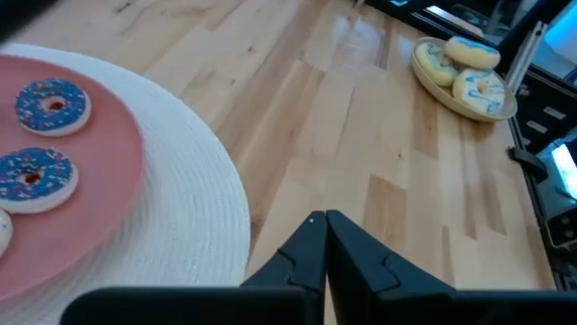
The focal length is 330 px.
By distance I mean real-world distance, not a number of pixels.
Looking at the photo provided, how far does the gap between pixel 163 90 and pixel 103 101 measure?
72 millimetres

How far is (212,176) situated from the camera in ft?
0.938

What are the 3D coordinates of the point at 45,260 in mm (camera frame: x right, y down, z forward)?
(-142, 57, 191)

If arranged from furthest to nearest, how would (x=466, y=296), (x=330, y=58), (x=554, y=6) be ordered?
(x=554, y=6), (x=330, y=58), (x=466, y=296)

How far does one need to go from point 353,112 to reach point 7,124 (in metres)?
0.338

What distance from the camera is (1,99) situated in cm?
25.1

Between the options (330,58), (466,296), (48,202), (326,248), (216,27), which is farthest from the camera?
(330,58)

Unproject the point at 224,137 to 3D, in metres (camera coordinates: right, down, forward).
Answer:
(-0.062, -0.024, 0.321)

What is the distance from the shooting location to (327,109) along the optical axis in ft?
1.317

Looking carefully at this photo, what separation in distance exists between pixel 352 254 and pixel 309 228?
1.9cm

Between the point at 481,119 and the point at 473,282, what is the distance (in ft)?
0.922

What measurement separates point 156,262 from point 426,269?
236 millimetres

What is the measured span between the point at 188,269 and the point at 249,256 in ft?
0.153

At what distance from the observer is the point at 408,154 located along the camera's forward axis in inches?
15.62

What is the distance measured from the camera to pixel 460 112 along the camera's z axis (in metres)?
0.488

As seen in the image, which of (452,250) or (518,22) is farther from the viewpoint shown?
(518,22)

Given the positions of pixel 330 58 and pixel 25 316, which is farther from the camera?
pixel 330 58

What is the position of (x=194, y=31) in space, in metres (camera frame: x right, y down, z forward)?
(-0.117, -0.163, 0.413)

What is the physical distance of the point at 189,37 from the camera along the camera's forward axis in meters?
0.402

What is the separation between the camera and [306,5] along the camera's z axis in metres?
0.559

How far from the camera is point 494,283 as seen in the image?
31.4cm

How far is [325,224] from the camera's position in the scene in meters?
0.092

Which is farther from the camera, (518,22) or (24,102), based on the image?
(518,22)
